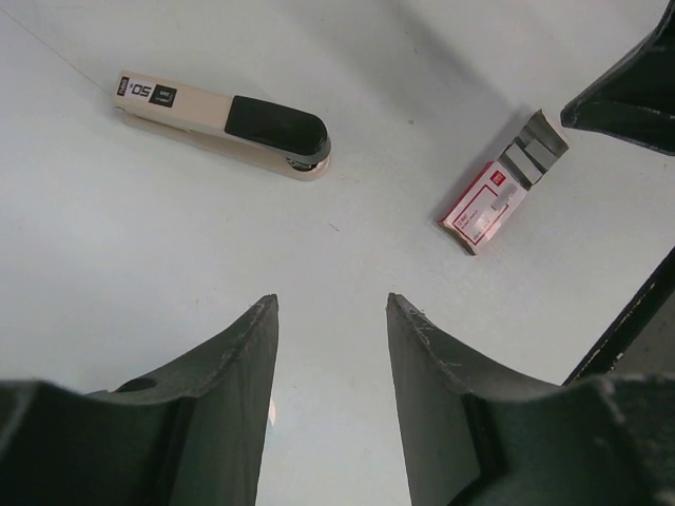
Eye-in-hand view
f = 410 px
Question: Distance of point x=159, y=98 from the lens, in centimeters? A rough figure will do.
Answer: It's 26 centimeters away.

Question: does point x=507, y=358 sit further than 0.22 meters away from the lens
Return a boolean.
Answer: true

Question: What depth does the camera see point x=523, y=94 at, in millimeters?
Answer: Maybe 334 millimeters.

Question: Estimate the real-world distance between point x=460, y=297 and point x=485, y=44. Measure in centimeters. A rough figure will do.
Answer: Close to 20 centimeters.

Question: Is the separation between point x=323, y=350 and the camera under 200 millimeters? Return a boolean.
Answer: false

